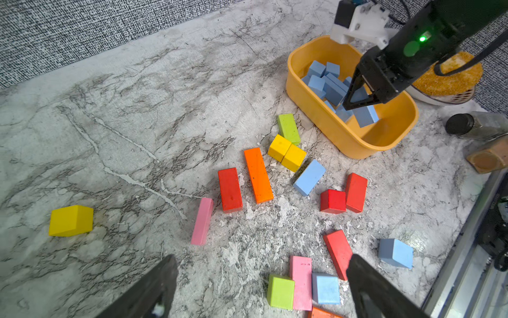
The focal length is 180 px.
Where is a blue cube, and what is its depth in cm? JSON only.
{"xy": [326, 288], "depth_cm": 22.9}
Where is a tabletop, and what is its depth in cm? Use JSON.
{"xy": [110, 138], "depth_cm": 29.6}
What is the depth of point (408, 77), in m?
0.226
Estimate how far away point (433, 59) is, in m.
0.201
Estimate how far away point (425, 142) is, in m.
0.375
